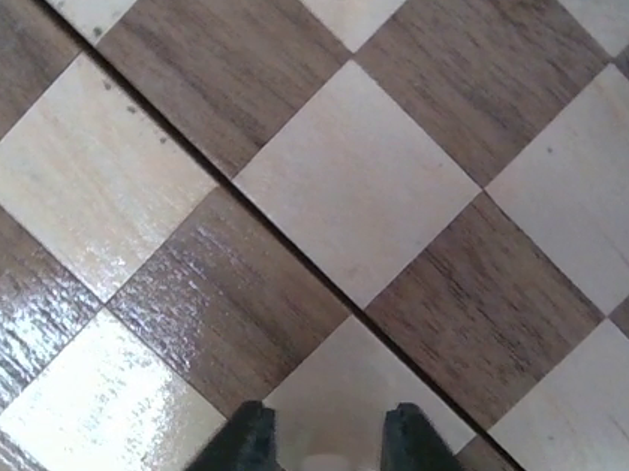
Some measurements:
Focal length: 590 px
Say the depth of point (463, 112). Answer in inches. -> 3.7 inches
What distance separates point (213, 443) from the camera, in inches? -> 2.9 inches
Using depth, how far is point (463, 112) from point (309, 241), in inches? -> 1.3 inches
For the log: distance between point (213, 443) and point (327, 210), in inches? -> 1.6 inches
